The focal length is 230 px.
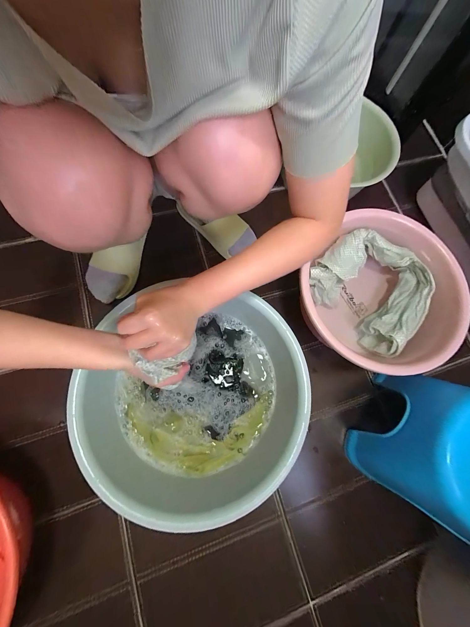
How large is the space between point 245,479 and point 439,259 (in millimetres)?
623

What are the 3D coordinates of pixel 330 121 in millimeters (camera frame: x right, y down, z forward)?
(85, -171, 203)

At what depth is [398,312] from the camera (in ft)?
1.597

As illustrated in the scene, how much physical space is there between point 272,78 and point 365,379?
588 millimetres

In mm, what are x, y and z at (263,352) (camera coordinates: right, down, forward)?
(63, 85, 498)

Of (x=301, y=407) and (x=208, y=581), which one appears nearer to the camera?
(x=301, y=407)

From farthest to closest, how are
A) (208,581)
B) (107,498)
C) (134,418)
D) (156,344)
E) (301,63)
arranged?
1. (208,581)
2. (134,418)
3. (107,498)
4. (156,344)
5. (301,63)

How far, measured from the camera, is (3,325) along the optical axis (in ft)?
0.833

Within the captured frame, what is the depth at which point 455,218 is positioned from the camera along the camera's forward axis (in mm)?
583

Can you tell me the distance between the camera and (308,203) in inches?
11.20

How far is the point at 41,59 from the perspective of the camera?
15.1 centimetres

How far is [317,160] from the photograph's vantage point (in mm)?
228

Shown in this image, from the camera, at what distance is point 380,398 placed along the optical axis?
0.523 m

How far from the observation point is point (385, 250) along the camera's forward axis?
0.516 metres

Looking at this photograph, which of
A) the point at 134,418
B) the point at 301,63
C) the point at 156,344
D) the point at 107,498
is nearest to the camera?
the point at 301,63

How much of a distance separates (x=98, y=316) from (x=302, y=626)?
73.5cm

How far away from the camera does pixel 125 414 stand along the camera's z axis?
1.459ft

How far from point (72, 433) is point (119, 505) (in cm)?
12.6

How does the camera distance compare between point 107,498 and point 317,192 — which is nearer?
point 317,192

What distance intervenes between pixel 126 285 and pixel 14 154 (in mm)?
371

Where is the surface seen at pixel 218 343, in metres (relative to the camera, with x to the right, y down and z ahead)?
(-0.036, 0.064, 0.493)

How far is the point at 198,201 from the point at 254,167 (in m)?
0.080

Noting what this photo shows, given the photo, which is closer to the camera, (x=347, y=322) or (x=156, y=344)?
(x=156, y=344)
